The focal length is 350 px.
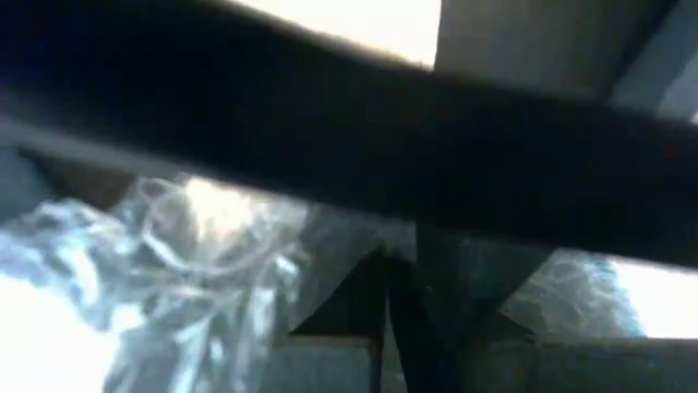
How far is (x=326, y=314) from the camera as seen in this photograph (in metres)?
0.06

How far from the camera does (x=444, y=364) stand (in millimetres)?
59

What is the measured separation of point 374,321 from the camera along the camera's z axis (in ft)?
0.21

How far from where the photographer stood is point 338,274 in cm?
11.2

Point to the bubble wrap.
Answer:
[326, 272]

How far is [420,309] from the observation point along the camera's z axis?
7.1 centimetres

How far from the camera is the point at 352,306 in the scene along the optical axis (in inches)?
2.63

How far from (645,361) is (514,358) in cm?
1.2

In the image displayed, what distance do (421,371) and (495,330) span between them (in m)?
0.02

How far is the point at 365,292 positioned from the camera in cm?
7.3

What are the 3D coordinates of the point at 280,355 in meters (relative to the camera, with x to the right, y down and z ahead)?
(-0.007, 0.016, 0.035)

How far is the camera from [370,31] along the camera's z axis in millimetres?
133

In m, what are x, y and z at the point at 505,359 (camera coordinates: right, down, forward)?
(0.018, 0.019, 0.041)
